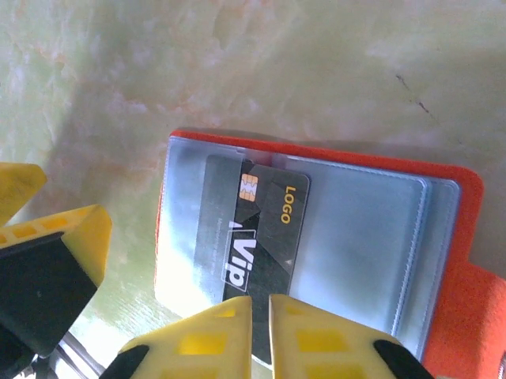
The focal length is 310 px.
the open holder at column 462, row 260 left/right from fingers - 6.9cm right
distance from fingertips to the dark card at column 253, row 229 - 5.0cm
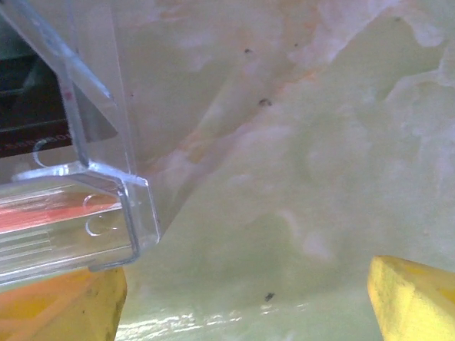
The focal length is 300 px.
the red-and-white card at column 47, row 210 left/right from fingers - 6.4cm left
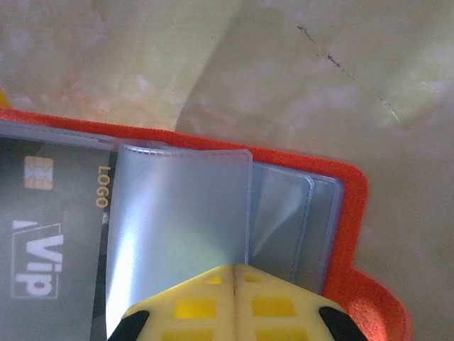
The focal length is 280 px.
the raised translucent sleeve at column 177, row 214 left/right from fingers - 1.9cm left
